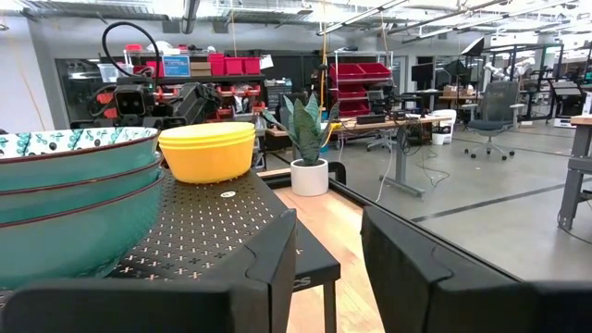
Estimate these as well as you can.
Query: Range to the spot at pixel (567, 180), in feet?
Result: It's 7.6 feet away.
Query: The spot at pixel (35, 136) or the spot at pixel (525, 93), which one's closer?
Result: The spot at pixel (35, 136) is the nearer one.
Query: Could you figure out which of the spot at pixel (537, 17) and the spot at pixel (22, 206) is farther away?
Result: It's the spot at pixel (537, 17).
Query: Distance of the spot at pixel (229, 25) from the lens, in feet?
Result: Estimated at 17.7 feet.
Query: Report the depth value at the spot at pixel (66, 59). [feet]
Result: 15.7 feet.
